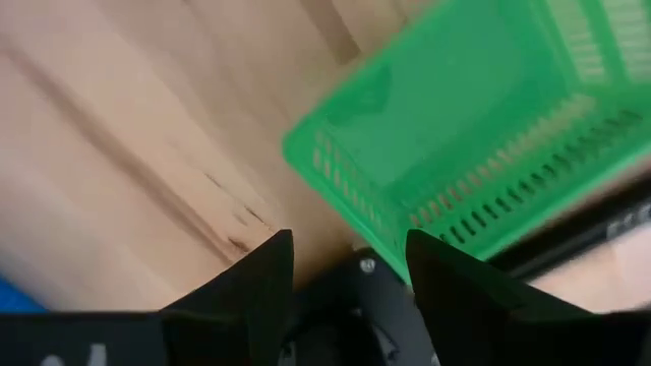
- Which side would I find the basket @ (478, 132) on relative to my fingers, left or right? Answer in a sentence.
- I'm going with right.
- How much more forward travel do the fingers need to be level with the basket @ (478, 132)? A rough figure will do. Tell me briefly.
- 11 cm along the approach axis.
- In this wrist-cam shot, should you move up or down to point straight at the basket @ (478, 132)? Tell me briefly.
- Looks like up.
